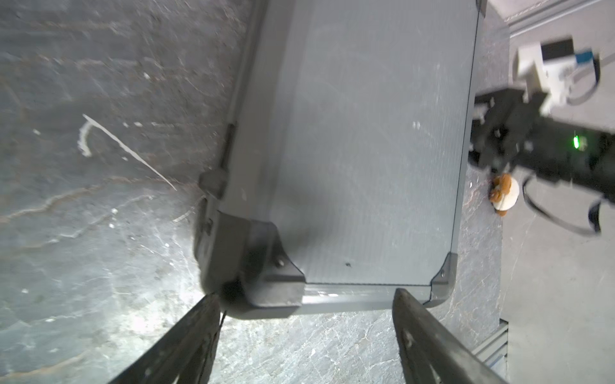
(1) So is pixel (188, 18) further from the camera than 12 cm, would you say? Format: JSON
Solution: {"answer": true}
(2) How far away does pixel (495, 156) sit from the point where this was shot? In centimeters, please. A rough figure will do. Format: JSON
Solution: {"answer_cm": 25}
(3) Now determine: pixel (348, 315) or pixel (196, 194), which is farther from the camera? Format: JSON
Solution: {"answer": "pixel (348, 315)"}
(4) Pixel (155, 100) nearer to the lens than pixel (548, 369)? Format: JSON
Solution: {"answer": true}
